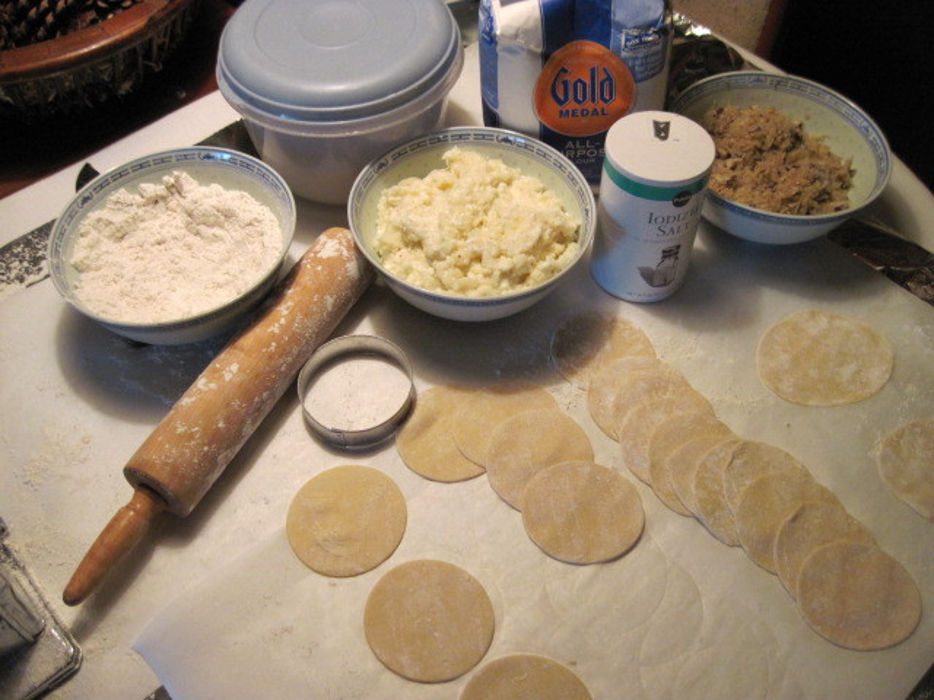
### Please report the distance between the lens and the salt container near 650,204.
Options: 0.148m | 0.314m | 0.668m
0.668m

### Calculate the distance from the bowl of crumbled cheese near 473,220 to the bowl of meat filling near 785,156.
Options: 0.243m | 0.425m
0.243m

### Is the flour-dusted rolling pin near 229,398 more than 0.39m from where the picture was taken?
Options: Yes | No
Yes

